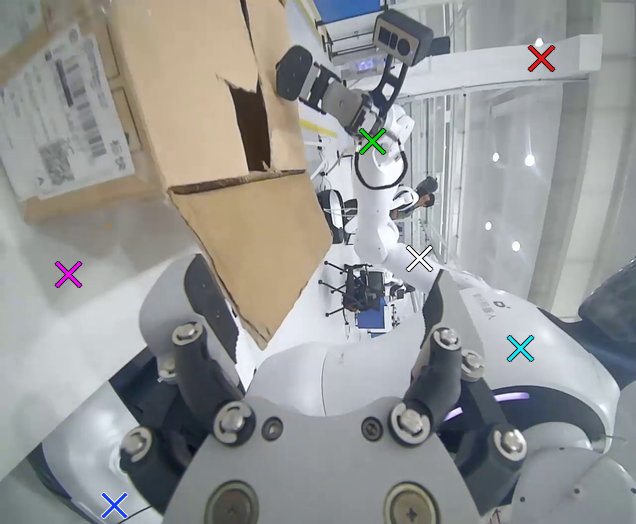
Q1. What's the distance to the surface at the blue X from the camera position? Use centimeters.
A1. Approx. 42.0 centimeters.

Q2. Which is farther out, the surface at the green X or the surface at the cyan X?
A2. The surface at the green X.

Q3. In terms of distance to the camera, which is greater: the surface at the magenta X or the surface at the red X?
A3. The surface at the red X.

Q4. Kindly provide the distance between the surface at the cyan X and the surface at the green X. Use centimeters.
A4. Approx. 37.1 centimeters.

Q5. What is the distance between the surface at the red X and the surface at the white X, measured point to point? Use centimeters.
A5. Approx. 635.1 centimeters.

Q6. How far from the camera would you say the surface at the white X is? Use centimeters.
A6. Approx. 57.8 centimeters.

